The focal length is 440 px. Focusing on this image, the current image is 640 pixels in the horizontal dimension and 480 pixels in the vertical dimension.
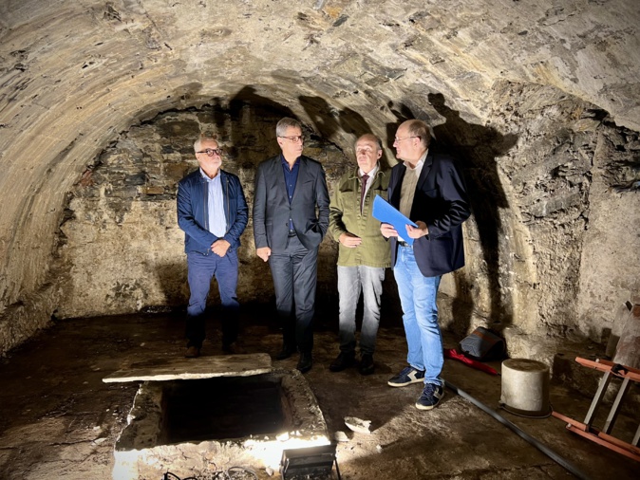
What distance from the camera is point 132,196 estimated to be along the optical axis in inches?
195

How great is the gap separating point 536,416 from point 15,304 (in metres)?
4.17

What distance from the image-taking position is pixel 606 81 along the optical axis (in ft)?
7.33

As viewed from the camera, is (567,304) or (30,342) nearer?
(567,304)

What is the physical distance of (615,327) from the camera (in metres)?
2.74

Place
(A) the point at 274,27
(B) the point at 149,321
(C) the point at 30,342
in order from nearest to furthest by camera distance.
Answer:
(A) the point at 274,27 → (C) the point at 30,342 → (B) the point at 149,321

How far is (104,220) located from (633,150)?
4.81 meters

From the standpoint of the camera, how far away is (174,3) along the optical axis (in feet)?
8.17

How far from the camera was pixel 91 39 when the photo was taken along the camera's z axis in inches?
100

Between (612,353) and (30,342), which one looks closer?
(612,353)

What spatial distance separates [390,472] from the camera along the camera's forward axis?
213cm

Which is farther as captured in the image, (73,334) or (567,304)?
(73,334)

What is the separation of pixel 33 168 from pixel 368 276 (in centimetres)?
282

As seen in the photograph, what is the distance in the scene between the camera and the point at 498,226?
3473 millimetres

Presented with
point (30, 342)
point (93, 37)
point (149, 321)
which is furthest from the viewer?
point (149, 321)

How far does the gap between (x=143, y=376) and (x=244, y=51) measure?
98.4 inches

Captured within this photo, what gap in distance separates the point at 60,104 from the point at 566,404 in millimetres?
3907

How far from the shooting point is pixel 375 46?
2988 mm

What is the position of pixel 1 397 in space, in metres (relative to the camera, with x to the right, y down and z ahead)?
(-2.14, 1.06, 2.98)

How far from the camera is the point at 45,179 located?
395 centimetres

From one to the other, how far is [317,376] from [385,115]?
2.32 metres

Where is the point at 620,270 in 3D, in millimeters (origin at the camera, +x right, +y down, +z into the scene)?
(1894, 195, 2797)

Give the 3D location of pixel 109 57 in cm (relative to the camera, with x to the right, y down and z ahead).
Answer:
(-137, -119, 288)
